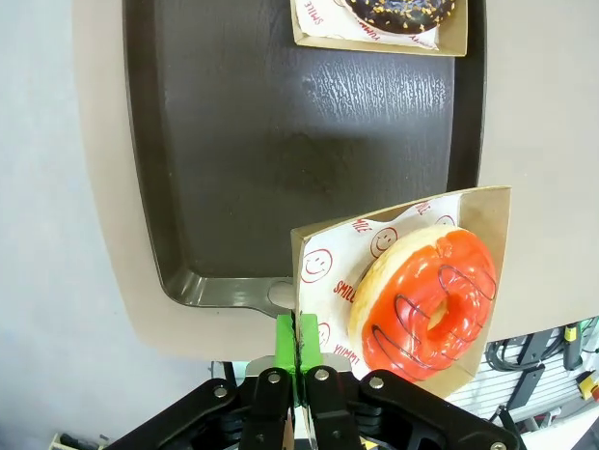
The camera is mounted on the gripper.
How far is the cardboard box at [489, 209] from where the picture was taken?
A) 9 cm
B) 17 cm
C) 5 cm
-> B
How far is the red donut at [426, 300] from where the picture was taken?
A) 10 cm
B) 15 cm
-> B
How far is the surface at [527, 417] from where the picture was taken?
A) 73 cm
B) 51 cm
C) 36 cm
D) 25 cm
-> A
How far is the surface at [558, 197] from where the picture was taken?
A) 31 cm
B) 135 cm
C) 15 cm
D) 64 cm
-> A
